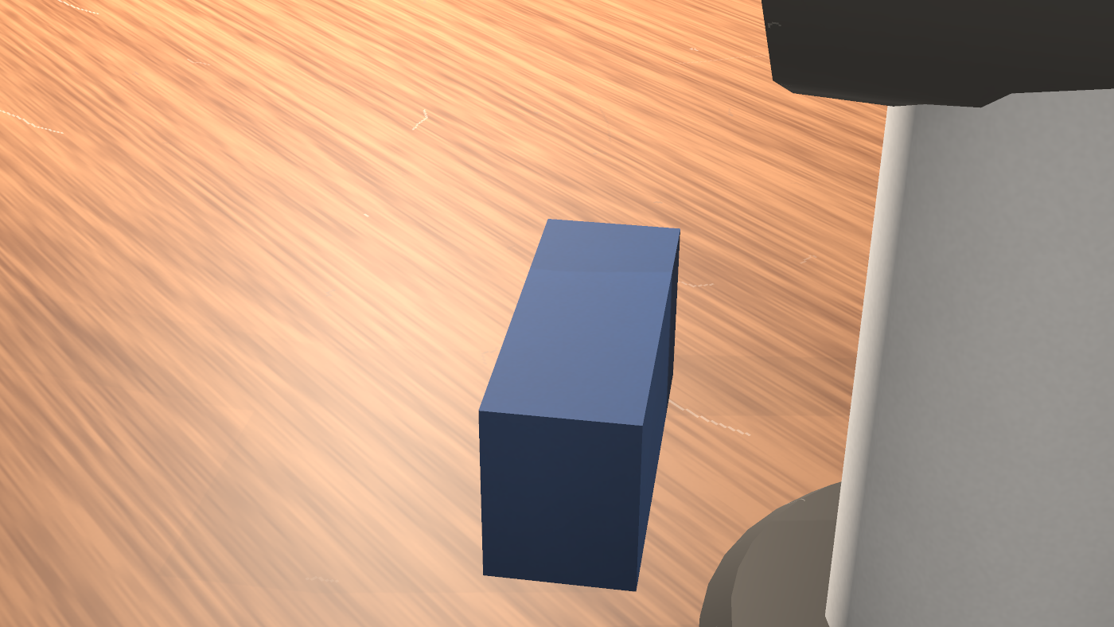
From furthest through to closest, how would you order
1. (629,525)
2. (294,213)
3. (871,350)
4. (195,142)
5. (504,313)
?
(195,142) > (294,213) > (504,313) > (629,525) > (871,350)

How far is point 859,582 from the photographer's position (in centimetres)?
18.2

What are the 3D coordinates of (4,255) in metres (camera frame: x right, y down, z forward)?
(-0.132, -0.014, 0.358)

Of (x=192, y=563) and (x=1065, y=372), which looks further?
(x=192, y=563)

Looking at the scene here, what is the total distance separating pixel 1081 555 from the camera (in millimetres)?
161

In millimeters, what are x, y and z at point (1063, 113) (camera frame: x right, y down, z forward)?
(47, -19, 139)

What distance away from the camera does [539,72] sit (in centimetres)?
46.1

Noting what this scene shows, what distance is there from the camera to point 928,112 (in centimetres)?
15.1

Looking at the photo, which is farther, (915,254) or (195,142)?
(195,142)

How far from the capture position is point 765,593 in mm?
202

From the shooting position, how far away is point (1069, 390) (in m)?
0.15

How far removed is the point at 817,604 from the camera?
20.1cm

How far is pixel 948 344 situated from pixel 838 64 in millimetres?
33

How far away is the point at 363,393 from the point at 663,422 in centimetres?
6.2

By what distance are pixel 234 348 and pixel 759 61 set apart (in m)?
0.22

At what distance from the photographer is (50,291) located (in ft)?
1.13

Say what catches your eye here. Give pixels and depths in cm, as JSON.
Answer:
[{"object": "block", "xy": [580, 406], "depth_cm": 24.2}]
